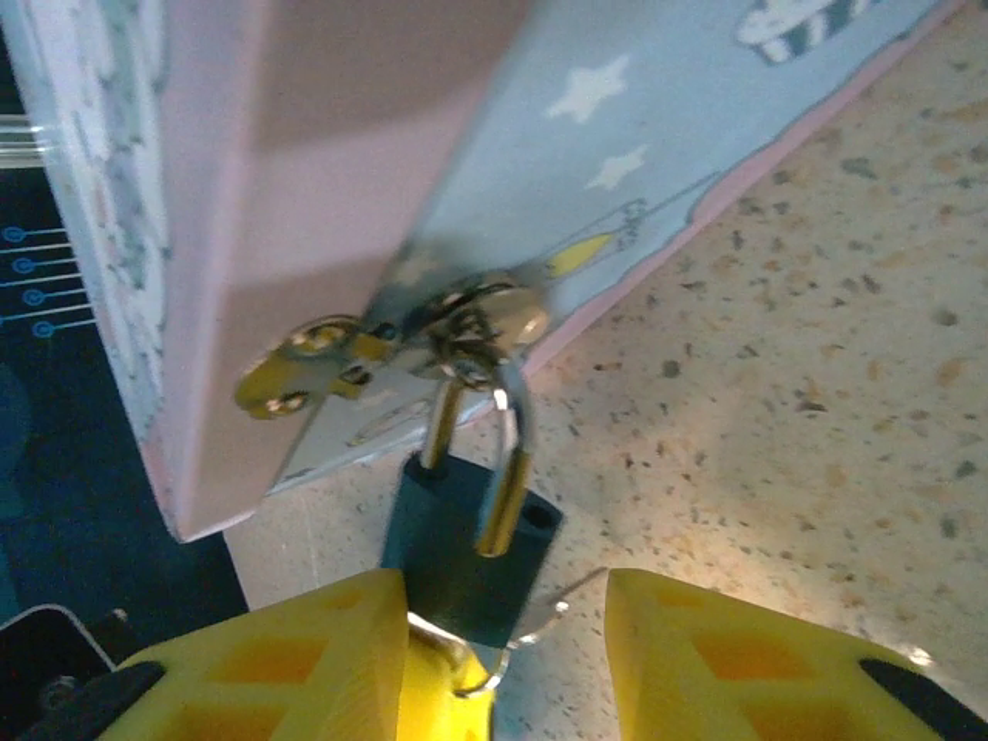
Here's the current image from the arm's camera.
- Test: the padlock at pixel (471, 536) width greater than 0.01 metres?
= yes
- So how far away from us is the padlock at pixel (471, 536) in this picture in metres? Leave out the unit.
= 0.084
